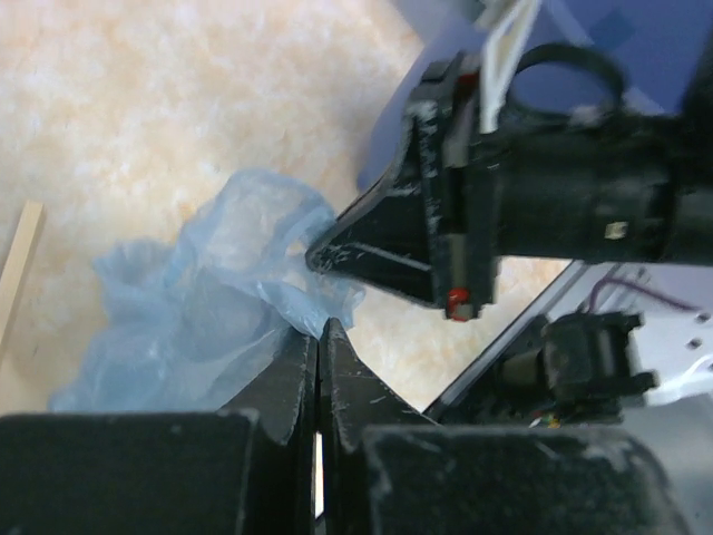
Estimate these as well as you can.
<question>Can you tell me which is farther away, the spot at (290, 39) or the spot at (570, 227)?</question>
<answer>The spot at (290, 39)</answer>
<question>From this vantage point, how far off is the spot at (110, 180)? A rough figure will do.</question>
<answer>41cm</answer>
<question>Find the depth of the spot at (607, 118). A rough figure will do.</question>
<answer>18cm</answer>
